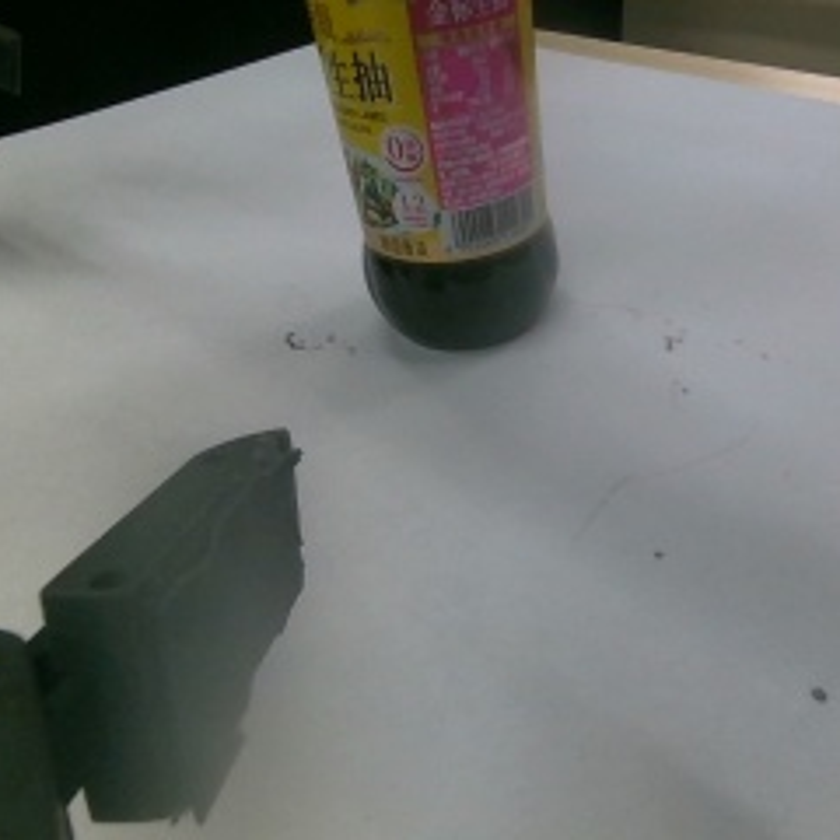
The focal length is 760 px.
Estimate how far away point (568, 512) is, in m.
0.193
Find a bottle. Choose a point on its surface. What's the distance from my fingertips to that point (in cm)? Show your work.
Where the fingertips would meet: at (587, 463), depth ≈ 11.2 cm
Bottle: at (428, 61), depth ≈ 19.3 cm
Forward = object depth - fingertip depth = 19.3 - 11.2 = 8.1 cm
Right of the fingertips ≈ -3.4 cm
Down from the fingertips ≈ -9.8 cm
Total distance = sqrt(forward^2 + right^2 + down^2) = sqrt(8.1^2 + (-3.4)^2 + (-9.8)^2) = 13.2 cm
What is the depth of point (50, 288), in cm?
31.9
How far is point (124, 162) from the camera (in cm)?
42.9
